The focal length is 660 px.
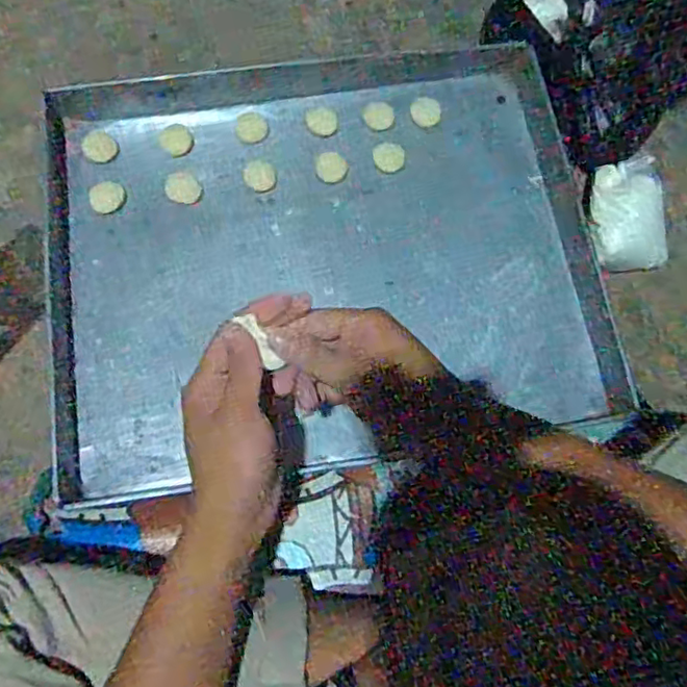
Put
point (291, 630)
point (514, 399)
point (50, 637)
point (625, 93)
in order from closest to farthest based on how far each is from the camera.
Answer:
point (50, 637) < point (291, 630) < point (514, 399) < point (625, 93)

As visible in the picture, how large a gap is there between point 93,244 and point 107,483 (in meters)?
0.234

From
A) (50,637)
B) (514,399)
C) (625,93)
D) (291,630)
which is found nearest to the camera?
(50,637)

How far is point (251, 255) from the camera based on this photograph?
0.670m

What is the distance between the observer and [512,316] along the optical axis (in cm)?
65.9

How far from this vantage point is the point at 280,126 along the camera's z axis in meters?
0.700

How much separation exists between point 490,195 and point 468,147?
6.0 cm

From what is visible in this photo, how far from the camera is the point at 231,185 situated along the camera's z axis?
687 millimetres

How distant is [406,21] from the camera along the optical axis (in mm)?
764

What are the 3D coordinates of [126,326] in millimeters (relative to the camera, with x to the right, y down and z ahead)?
(-209, -17, 633)

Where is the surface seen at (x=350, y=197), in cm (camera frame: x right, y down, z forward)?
(0.7, -15.4, 69.2)

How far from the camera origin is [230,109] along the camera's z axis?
2.313 ft

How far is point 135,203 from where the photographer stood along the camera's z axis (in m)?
0.669

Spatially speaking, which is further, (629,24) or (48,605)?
(629,24)

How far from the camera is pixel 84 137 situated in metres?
0.674

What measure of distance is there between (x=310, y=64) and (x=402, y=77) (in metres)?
0.102

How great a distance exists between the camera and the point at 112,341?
0.625 metres

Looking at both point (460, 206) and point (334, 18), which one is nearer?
point (460, 206)

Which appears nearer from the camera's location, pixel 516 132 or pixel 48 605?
pixel 48 605

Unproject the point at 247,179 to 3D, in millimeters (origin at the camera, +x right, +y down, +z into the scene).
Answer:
(-101, -172, 689)

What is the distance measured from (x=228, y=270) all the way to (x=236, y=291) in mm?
25

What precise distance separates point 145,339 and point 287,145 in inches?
9.95

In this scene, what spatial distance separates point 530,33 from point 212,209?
41.2 centimetres
